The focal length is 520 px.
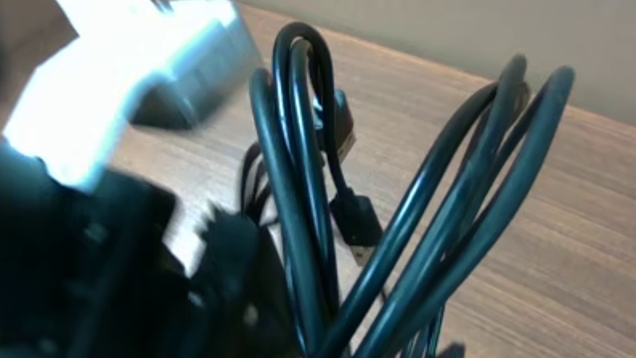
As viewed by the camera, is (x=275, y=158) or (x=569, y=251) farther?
(x=569, y=251)

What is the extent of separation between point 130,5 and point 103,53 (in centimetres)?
2.3

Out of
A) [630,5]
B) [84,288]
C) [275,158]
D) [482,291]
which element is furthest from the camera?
[630,5]

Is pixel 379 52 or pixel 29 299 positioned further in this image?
pixel 379 52

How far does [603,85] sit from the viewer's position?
1.757 ft

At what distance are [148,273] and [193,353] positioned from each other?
2.4 cm

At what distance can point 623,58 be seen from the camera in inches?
19.81

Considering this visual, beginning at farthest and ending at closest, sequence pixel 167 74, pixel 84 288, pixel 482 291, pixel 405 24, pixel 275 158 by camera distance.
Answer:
pixel 405 24 → pixel 482 291 → pixel 167 74 → pixel 84 288 → pixel 275 158

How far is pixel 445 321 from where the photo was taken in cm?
41.0

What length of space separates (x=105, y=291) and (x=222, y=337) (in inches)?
1.32

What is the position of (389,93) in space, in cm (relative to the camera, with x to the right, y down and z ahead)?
(8.3, -9.8, 61.1)

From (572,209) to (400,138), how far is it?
181mm

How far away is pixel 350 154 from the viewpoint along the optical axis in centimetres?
54.9

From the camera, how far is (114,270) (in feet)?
0.43

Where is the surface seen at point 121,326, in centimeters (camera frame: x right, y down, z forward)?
(-5.1, 3.8, 13.2)

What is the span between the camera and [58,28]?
0.82 metres

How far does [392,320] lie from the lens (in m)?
0.09

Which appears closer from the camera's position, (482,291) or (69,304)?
(69,304)

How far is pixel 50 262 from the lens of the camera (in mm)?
137

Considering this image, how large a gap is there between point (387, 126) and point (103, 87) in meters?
0.44

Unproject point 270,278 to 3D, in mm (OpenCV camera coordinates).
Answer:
(-15, 31, 160)

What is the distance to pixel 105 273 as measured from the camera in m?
0.13
